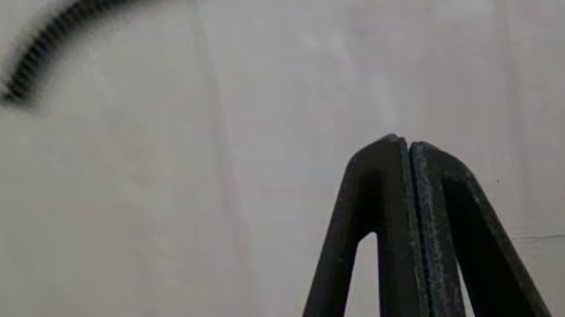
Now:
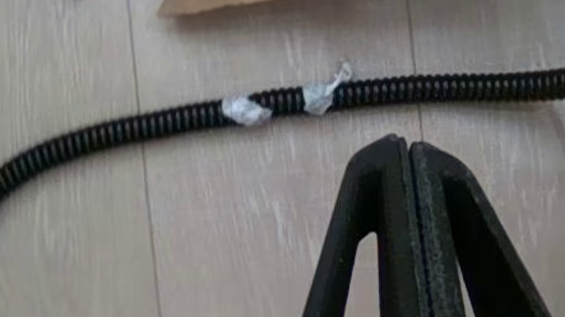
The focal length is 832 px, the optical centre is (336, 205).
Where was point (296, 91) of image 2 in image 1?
out of view
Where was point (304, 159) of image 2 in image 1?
out of view
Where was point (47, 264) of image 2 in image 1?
[107, 118]
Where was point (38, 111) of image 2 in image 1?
out of view
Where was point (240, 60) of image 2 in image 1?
out of view
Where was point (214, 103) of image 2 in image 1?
out of view
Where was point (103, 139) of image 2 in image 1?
out of view
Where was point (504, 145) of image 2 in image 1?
out of view
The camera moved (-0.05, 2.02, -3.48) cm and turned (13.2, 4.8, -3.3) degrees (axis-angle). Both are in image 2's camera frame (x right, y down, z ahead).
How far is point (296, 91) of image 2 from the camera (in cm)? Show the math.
Match in image 1: out of view, so can't triangulate
Estimated depth ≈ 61.3 cm
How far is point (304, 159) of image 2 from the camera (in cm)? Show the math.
Match in image 1: out of view, so can't triangulate
Estimated depth ≈ 63.1 cm
